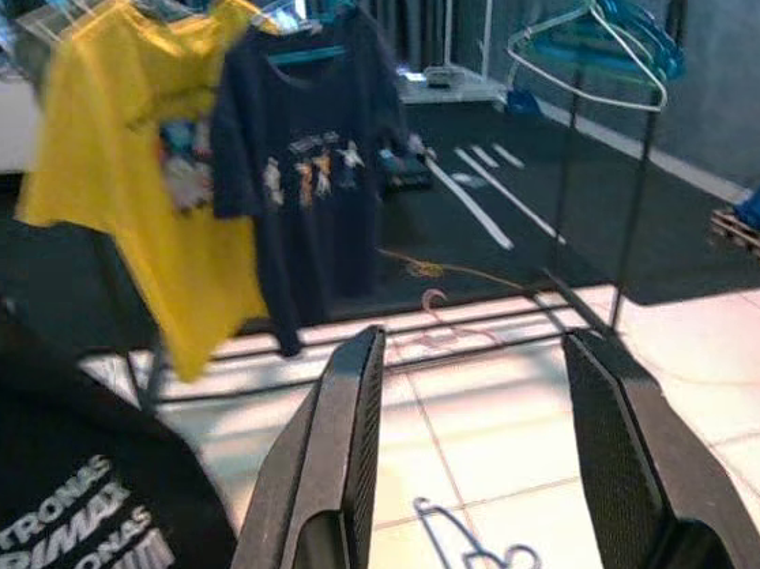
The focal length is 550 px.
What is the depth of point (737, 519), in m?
0.07
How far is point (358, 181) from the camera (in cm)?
95.5
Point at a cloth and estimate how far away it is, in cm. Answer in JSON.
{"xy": [298, 129], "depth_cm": 82.7}
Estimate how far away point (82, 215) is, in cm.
71.6
